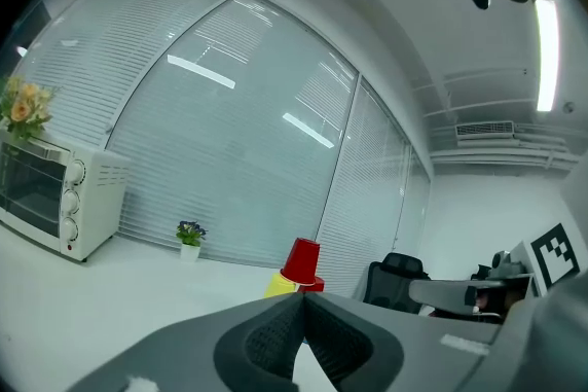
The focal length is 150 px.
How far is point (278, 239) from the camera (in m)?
0.783
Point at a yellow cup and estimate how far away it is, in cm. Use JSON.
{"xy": [281, 285], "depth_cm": 25.5}
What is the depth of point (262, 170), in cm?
69.4
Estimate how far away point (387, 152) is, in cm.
131.6
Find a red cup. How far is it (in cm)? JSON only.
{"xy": [299, 269], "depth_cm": 27.9}
